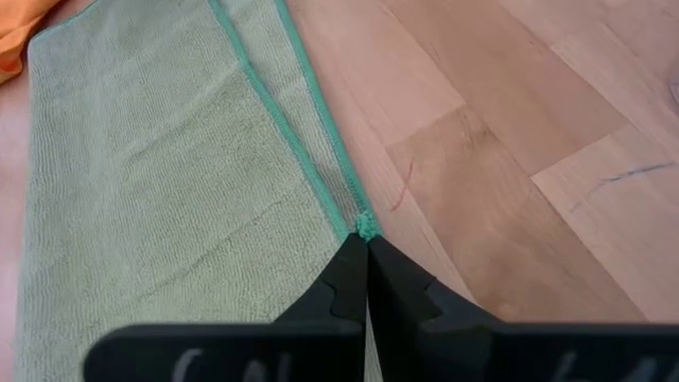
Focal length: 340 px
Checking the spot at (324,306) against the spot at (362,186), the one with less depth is the spot at (324,306).
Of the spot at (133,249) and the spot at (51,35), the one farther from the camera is the spot at (51,35).
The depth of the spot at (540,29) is 174 millimetres.
